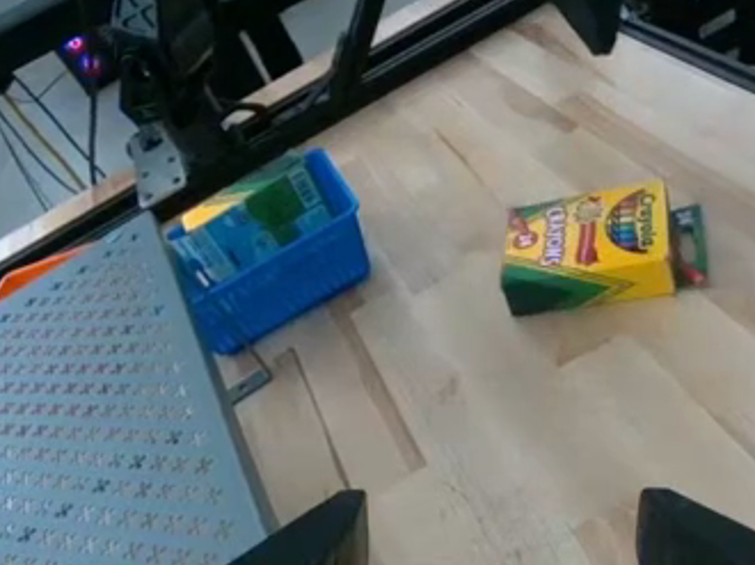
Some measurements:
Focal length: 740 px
Input: Swinging the camera right or left would put the green-and-yellow cardboard crayon box near (x=586, y=243) farther from the centre of view. Which is it?
Output: left
Input: Would taping a card over the left half of the image leave the green-and-yellow cardboard crayon box near (x=586, y=243) mostly uncovered?
Output: yes
